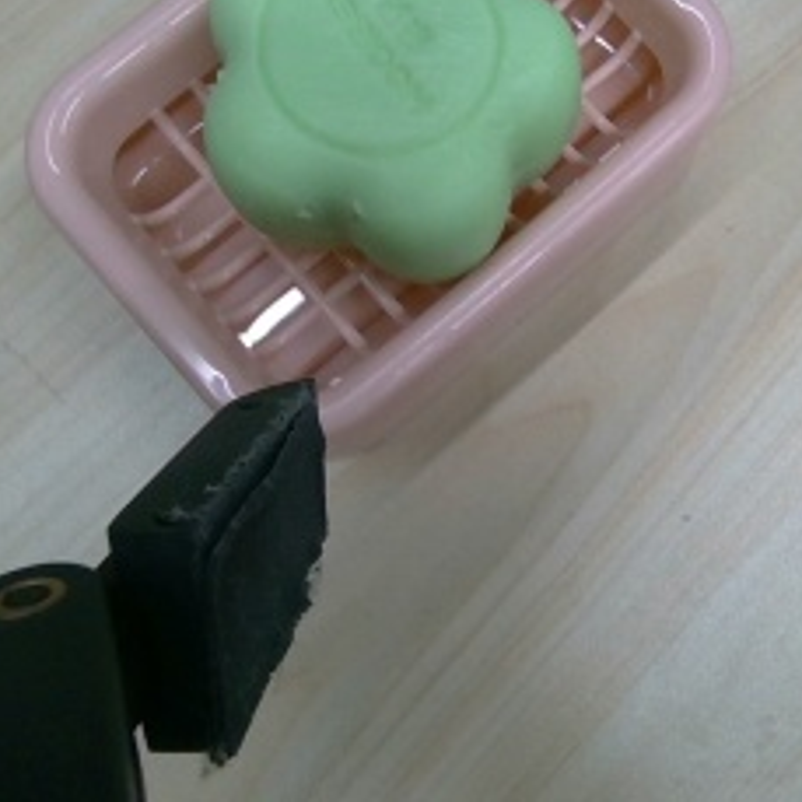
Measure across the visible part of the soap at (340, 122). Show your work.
Physical size: about 6.1 cm
Edges: (204, 122), (572, 122)
Size in pixels = 572 - 204 = 368 px
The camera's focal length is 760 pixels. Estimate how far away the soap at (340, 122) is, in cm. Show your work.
Depth = focal length * physical size / size in pixels = 760 * 6.1 / 368 = 12.6 cm
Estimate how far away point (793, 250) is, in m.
0.175
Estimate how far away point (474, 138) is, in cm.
12.1
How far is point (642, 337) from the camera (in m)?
0.170
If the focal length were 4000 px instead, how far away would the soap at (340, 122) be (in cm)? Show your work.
Depth = focal length * physical size / size in pixels = 4000 * 6.1 / 368 = 66.3 cm
